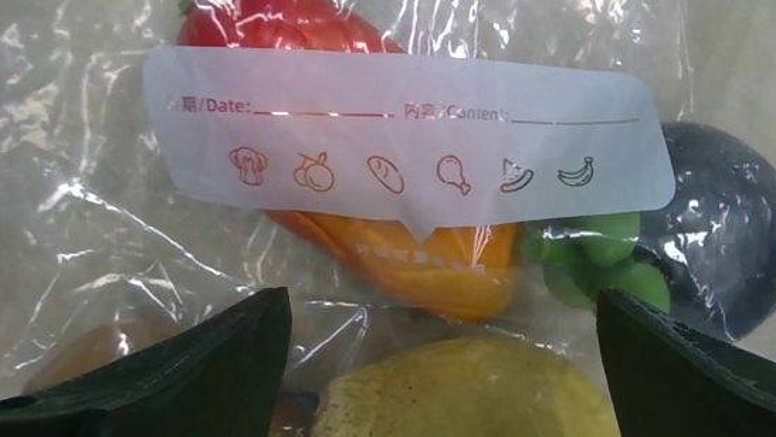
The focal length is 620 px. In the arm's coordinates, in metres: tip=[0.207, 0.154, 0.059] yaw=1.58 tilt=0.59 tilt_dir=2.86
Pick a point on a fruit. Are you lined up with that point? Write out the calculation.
Fruit: pixel (477, 403)
Where the gripper would land: (440, 289)
Offset right in the image ≈ 0.009 m
Offset up in the image ≈ -0.029 m
Image right, in the arm's axes = (cos(yaw), sin(yaw)) = (cos(1.58), sin(1.58)) = (-0.009, 1.000)
Image up, in the arm's axes = (-sin(yaw), cos(yaw)) = (-1.000, -0.009)
Move = offset right × image right + offset up × image up = 0.009 × (-0.009, 1.000) + (-0.029) × (-1.000, -0.009) = (0.029, 0.009) m
Goal = tip + move = (0.207, 0.154) + (0.029, 0.009) = (0.236, 0.163) m
Length of the move = √(0.029² + 0.009²) = 0.030 m
Lined up (within 0.02 m)? 0.030 ≥ 0.02, so no
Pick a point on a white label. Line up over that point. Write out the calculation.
White label: pixel (422, 141)
Where the gripper would land: (440, 289)
Offset right in the image ≈ -0.005 m
Offset up in the image ≈ 0.037 m
Image right, in the arm's axes = (cos(yaw), sin(yaw)) = (cos(1.58), sin(1.58)) = (-0.009, 1.000)
Image up, in the arm's axes = (-sin(yaw), cos(yaw)) = (-1.000, -0.009)
Move = offset right × image right + offset up × image up = -0.005 × (-0.009, 1.000) + 0.037 × (-1.000, -0.009) = (-0.037, -0.005) m
Goal = tip + move = (0.207, 0.154) + (-0.037, -0.005) = (0.170, 0.149) m
Length of the move = √((-0.037)² + (-0.005)²) = 0.037 m
Lined up before moving (within 0.02 m)? 0.037 ≥ 0.02, so no
